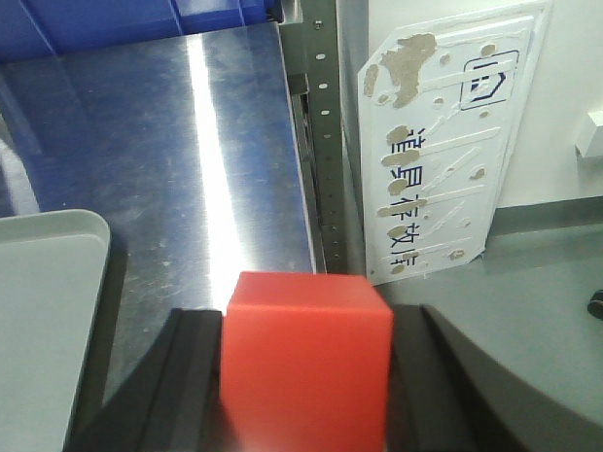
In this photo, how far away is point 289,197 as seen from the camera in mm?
347

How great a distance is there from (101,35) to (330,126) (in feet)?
1.257

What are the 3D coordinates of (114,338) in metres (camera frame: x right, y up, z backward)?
(-0.111, -0.067, -0.291)

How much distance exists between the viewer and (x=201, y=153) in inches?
15.19

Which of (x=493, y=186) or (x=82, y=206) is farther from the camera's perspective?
(x=493, y=186)

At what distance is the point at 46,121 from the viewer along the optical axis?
43.7cm

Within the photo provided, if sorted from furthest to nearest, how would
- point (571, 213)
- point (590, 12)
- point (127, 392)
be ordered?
point (571, 213), point (590, 12), point (127, 392)

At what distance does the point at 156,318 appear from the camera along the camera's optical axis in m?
0.298

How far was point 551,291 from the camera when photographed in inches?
44.25

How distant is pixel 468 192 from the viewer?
3.345 feet

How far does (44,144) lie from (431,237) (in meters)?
0.859

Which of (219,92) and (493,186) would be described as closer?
(219,92)

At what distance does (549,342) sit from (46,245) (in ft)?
3.396

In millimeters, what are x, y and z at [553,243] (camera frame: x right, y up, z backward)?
(616, -42, -1197)

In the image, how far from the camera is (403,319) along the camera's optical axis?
10.6 centimetres

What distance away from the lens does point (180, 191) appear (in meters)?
0.362

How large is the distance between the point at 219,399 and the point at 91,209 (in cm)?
30.6

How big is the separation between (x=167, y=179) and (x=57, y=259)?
0.095 meters

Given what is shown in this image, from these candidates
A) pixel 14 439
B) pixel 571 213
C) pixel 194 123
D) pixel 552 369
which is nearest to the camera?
pixel 14 439

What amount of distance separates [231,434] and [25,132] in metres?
0.427

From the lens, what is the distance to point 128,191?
0.368 meters

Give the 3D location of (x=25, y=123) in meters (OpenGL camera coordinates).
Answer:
(-0.250, 0.093, -0.438)

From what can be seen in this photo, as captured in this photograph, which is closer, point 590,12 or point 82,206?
point 82,206
